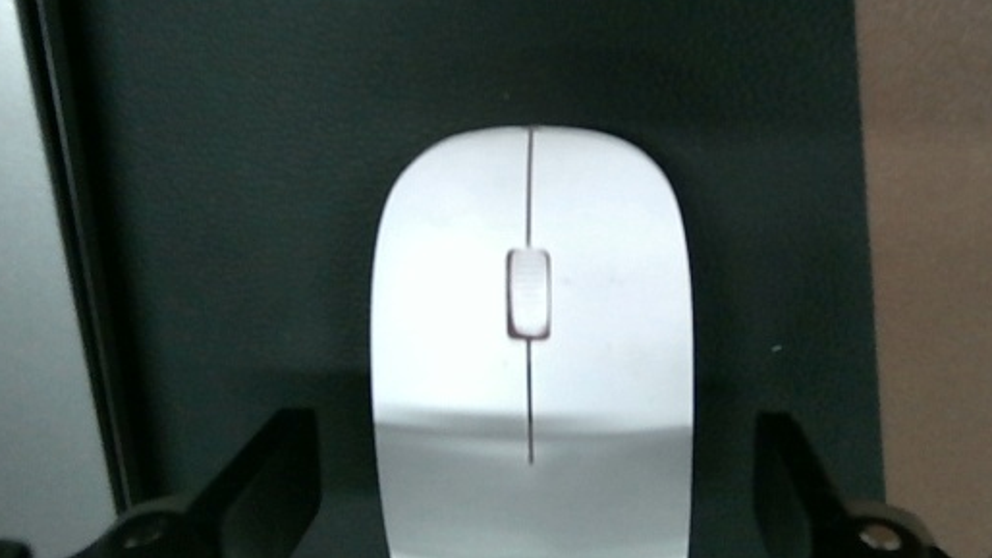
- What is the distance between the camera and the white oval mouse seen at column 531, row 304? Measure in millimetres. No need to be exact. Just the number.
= 135
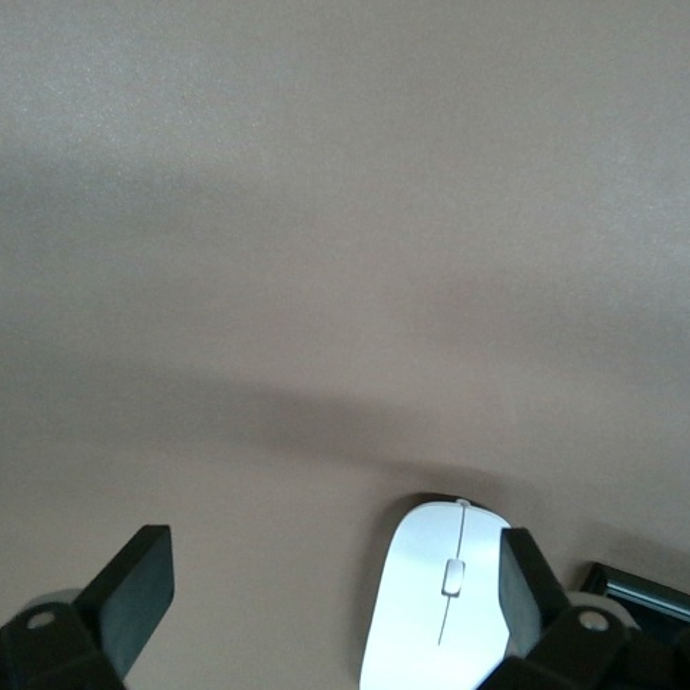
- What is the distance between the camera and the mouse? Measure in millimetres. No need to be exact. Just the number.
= 227
